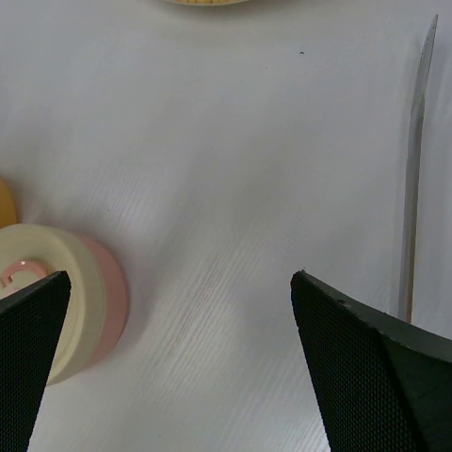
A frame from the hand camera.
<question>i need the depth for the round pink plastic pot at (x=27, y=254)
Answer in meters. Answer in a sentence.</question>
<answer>As far as I can tell, the round pink plastic pot at (x=27, y=254) is 0.259 meters from the camera.</answer>
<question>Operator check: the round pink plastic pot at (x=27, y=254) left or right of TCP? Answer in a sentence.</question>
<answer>Measured against the claw, the round pink plastic pot at (x=27, y=254) lies left.</answer>
